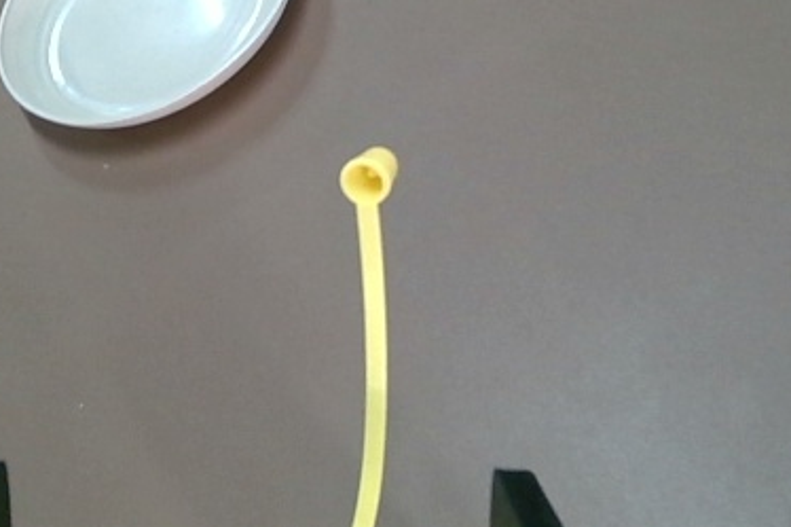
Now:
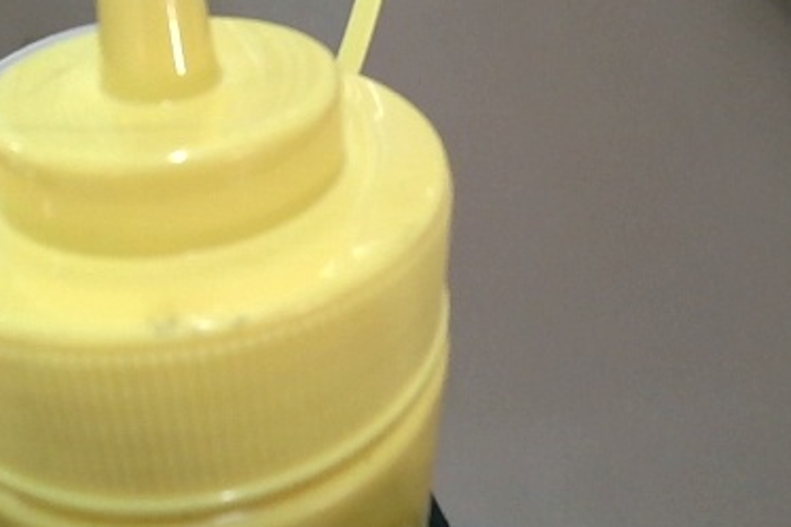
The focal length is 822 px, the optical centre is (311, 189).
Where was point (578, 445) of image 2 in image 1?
[575, 0]
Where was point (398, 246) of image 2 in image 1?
out of view
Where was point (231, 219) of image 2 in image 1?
out of view
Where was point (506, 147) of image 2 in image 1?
out of view
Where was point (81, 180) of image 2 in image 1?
out of view
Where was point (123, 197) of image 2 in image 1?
out of view
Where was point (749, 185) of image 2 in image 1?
out of view
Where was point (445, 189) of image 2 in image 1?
moved
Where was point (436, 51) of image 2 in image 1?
out of view
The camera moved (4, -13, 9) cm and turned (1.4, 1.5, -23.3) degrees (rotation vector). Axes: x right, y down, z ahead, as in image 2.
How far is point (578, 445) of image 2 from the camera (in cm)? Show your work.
Match in image 1: (575, 0)
Lens distortion: small
Without the rotation = (575, 0) rotated by (-1.4, -1.5, 23.3) degrees = (599, 136)
Parallax in y = 136 - 445 = -309 px
Pixels from centre = 136 - 189 = -53 px
Depth = (focal length * move down - pixels from centre * move ahead) / parallax = (822 * (-13) - (-53) * 9) / (-309) = (-10686 - (-477)) / (-309) = -10209 / (-309) = 33.0 cm
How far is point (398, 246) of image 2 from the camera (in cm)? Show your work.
Match in image 1: out of view, so can't triangulate
Depth by eye: about 7.0 cm
